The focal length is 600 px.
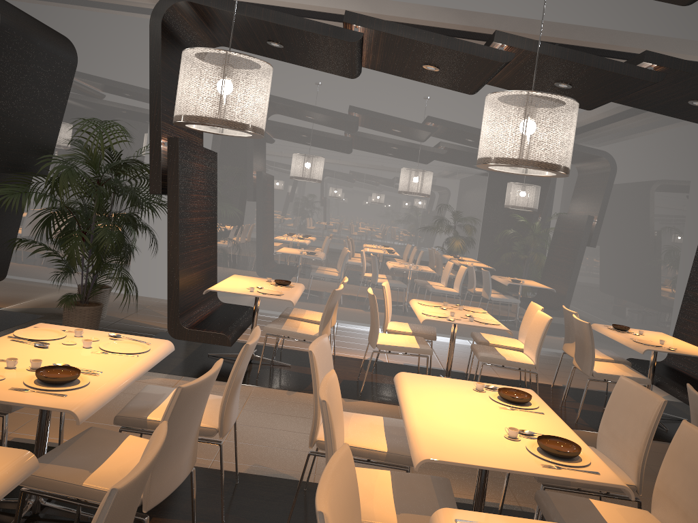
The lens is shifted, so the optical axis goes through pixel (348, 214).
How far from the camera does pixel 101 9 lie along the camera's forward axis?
7.99 meters

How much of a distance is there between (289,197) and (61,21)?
12.5 ft

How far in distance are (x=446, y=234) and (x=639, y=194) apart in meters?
2.59

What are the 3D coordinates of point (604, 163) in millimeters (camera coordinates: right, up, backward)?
(3377, 674, -7950)

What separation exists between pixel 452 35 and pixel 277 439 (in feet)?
18.2

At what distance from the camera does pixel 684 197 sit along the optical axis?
26.1ft

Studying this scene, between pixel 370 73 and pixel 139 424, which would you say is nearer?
pixel 139 424

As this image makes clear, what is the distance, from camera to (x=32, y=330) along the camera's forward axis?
10.2ft

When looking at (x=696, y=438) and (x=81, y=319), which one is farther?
(x=81, y=319)

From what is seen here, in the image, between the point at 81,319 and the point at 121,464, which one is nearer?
the point at 121,464

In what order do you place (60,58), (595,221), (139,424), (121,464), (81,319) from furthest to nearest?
1. (595,221)
2. (60,58)
3. (81,319)
4. (139,424)
5. (121,464)

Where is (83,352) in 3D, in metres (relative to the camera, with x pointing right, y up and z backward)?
(-1.26, -0.66, -2.87)

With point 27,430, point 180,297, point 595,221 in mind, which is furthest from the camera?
point 595,221

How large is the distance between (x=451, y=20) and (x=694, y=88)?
288 centimetres

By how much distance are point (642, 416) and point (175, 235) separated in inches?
143

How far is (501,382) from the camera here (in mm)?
6214

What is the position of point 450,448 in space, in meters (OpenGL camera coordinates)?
(0.39, -0.89, -2.28)

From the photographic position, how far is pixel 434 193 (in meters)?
7.97

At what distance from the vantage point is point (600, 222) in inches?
313

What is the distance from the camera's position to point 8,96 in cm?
538

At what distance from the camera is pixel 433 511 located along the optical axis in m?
2.30

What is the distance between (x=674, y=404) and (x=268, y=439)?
14.9 ft

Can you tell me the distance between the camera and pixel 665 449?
4.81 metres
